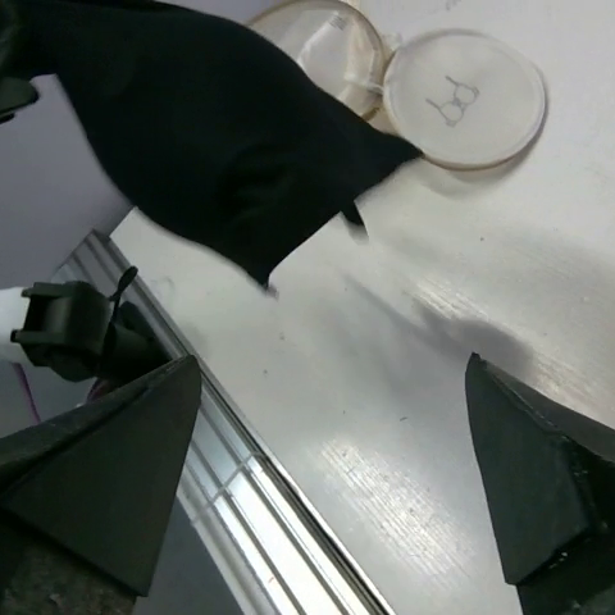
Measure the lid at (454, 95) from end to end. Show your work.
Real span ≈ 15.6 cm
Opposite edges: (391, 64), (535, 135)
Apparent span = √((535 − 391)² + (135 − 64)²) = 161 px
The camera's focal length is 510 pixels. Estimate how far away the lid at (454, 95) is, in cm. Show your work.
Distance = focal length × real span ÷ apparent span = 510 × 15.6 ÷ 161 = 49.4 cm
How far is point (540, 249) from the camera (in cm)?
43.8
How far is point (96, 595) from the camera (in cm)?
9.0
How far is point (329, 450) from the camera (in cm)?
45.2
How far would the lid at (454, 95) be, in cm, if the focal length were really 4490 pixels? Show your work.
Distance = focal length × real span ÷ apparent span = 4490 × 15.6 ÷ 161 = 435.1 cm
